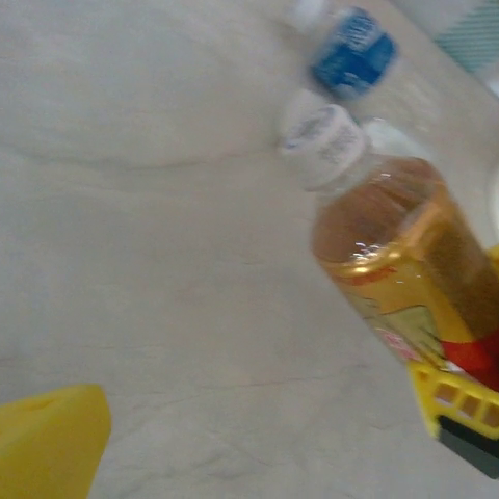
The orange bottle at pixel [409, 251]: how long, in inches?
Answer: Approximately 5.6 inches.
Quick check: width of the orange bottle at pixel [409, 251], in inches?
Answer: Approximately 2.3 inches.
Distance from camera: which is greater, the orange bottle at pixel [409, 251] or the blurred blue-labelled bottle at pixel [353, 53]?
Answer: The blurred blue-labelled bottle.
